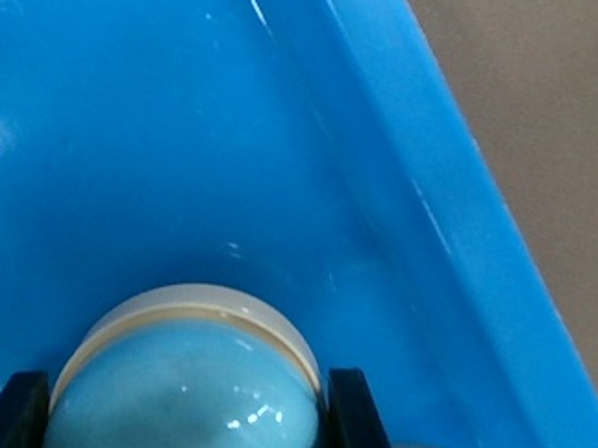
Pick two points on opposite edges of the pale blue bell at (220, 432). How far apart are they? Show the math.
True span: about 5.4 cm
Endpoints: (45, 432), (324, 432)
Apparent span = 324 - 45 = 279 px
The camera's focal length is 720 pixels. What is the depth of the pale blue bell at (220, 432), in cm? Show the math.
Distance from the camera = focal length * true span / apparent span = 720 * 5.4 / 279 = 13.9 cm
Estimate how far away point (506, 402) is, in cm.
14.9
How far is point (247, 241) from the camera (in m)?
0.17
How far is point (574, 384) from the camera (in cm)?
14.2
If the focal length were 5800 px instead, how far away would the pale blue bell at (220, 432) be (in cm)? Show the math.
Distance from the camera = focal length * true span / apparent span = 5800 * 5.4 / 279 = 112.3 cm
